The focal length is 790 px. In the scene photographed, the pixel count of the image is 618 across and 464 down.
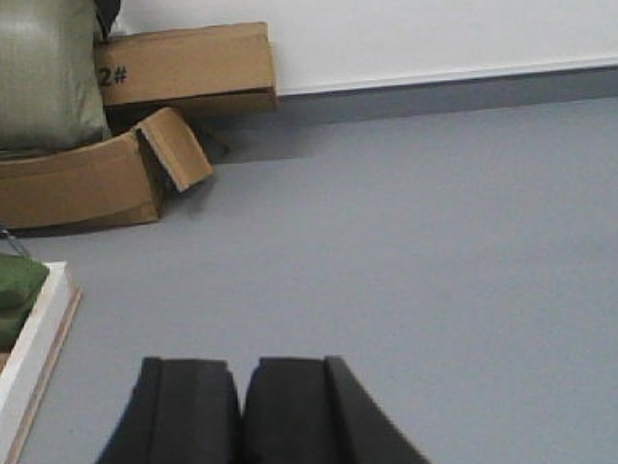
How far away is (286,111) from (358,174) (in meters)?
0.419

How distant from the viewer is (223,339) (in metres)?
1.597

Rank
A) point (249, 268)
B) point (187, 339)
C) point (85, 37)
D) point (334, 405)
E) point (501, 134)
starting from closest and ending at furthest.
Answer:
1. point (334, 405)
2. point (187, 339)
3. point (249, 268)
4. point (85, 37)
5. point (501, 134)

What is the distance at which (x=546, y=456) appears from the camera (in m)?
1.296

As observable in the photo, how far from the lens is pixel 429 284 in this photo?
1.717 m

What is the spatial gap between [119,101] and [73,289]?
0.603 meters

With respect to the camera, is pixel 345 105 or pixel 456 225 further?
pixel 345 105

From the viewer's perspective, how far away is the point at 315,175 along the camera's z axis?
220.6cm

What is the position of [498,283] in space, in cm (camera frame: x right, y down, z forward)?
(39.2, 10.6, 170.6)

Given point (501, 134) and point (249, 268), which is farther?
point (501, 134)

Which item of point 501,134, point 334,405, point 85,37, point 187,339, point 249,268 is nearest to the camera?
point 334,405

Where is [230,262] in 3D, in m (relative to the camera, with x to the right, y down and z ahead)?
(-0.183, 0.072, 1.851)

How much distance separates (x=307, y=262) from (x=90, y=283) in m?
0.504

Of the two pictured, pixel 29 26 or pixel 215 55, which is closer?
pixel 29 26

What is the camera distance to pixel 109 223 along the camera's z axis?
202.8cm

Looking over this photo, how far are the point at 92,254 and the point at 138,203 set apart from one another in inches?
7.01

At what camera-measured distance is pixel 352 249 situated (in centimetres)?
185.8

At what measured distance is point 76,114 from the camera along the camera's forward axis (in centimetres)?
185.7

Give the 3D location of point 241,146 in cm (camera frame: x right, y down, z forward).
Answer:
(-20.5, -26.1, 241.8)

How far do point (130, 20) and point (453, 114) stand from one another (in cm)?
101.8

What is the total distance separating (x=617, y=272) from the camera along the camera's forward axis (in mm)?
1711

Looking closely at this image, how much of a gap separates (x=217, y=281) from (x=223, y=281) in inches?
0.58

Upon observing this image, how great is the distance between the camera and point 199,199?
2.134 metres
